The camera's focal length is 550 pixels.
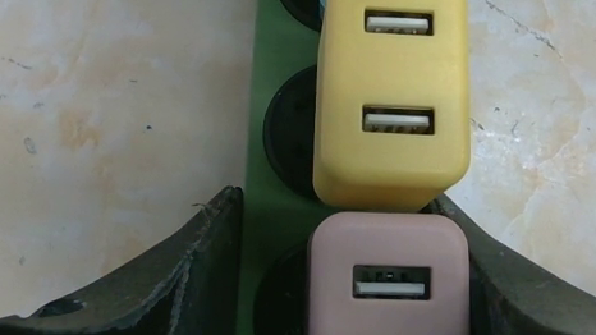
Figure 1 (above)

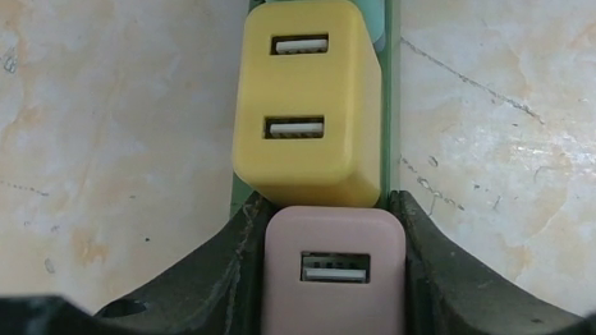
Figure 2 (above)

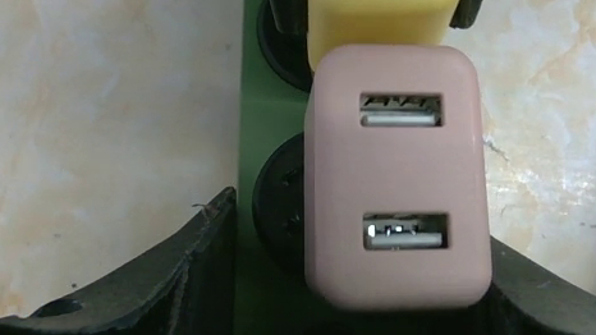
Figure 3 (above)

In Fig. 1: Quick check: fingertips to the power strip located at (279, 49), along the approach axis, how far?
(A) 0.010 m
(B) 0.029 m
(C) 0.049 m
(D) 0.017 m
B
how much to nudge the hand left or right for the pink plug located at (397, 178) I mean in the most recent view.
right: 0.009 m
